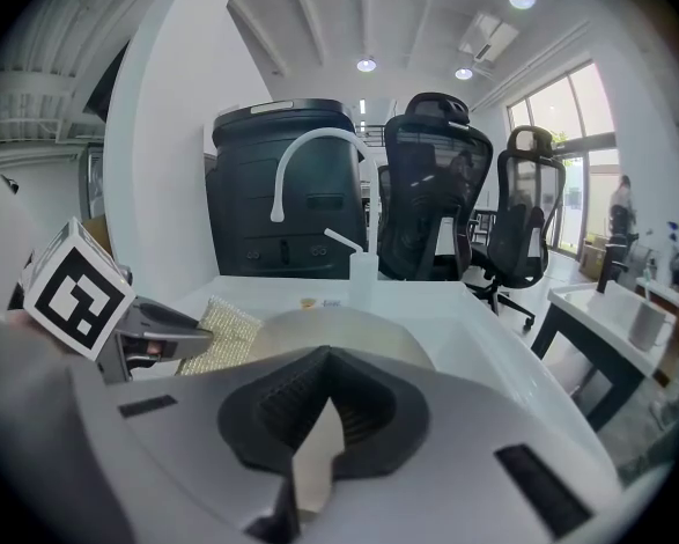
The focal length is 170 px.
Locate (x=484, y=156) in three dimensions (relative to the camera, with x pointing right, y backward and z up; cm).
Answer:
(61.4, -52.8, 47.5)

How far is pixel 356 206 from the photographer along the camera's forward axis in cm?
57.3

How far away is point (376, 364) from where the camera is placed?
0.084 meters

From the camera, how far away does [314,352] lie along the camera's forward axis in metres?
0.100

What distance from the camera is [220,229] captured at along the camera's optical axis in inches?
21.24

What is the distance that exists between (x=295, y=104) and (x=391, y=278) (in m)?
0.737

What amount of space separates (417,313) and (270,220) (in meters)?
0.496

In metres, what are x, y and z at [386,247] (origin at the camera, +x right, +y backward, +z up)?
(0.200, -0.720, 0.104)

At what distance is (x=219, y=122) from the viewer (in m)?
0.363

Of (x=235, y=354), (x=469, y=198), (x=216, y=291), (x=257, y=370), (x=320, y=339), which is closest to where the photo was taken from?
(x=257, y=370)

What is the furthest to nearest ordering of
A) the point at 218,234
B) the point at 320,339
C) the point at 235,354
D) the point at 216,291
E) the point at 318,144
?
the point at 218,234
the point at 318,144
the point at 216,291
the point at 320,339
the point at 235,354

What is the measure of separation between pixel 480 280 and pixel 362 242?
126.8cm

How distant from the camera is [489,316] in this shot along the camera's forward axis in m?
0.272

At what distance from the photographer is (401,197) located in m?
0.627

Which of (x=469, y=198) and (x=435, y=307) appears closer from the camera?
(x=435, y=307)

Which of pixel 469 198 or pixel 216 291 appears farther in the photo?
pixel 469 198

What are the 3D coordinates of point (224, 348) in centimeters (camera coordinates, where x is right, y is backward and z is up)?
(-15.2, -19.9, -10.5)

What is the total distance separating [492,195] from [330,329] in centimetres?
465.4

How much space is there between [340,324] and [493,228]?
3.313ft

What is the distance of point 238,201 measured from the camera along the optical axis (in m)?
0.508

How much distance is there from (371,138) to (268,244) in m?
5.116

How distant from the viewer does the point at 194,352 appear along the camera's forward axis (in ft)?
0.502
